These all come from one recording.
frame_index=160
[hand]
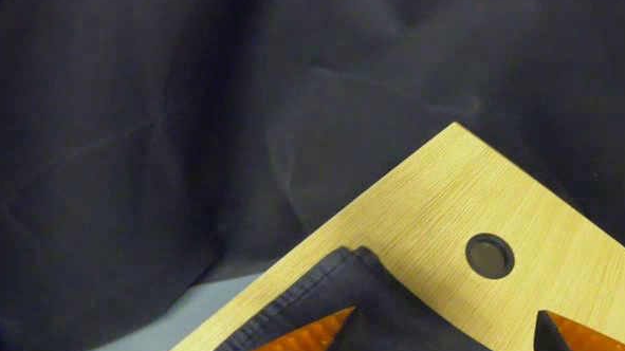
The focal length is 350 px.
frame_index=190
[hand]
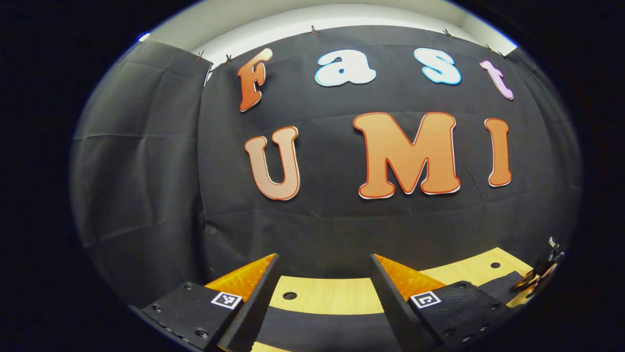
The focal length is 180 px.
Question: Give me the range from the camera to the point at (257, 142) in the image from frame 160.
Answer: ~26.8 inches

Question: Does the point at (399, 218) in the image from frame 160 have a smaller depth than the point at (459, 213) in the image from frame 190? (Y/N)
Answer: Y

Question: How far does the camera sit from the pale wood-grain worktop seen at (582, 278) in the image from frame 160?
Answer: ~10.9 inches

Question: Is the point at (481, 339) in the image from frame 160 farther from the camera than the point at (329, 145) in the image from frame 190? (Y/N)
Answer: N

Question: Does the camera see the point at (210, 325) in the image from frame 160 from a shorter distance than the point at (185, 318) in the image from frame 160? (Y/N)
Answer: Y

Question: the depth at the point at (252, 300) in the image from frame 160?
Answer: ~11.2 inches

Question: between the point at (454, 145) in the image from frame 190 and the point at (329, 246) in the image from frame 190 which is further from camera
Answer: the point at (329, 246) in the image from frame 190

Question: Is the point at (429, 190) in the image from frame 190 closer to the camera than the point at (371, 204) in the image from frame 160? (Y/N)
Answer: N

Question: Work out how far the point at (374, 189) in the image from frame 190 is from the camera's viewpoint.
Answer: ~21.0 inches

